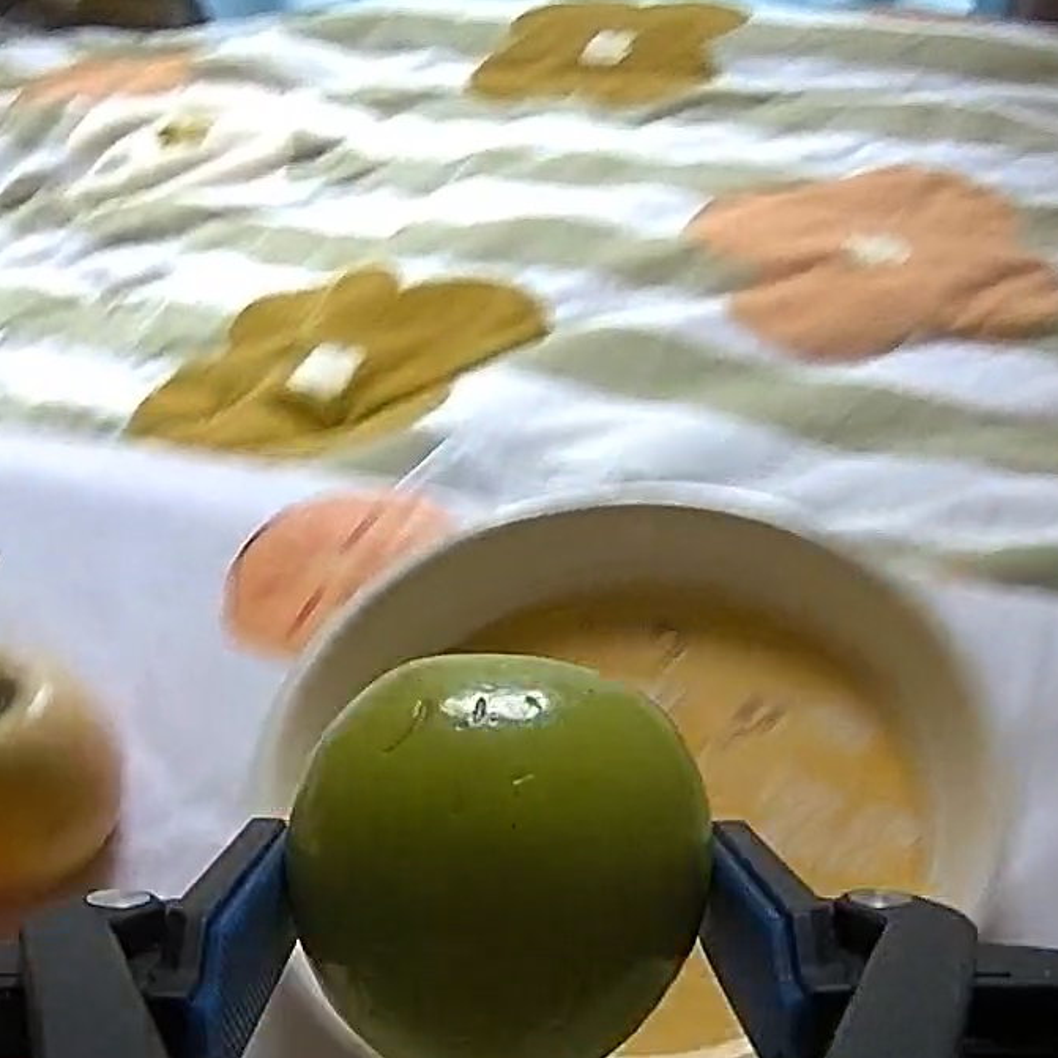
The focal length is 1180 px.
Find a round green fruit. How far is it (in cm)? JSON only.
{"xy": [494, 823], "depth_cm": 11.5}
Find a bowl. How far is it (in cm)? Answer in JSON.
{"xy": [722, 554], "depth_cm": 35.2}
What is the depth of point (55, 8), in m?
1.58
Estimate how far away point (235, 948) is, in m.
0.11
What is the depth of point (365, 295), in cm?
85.6
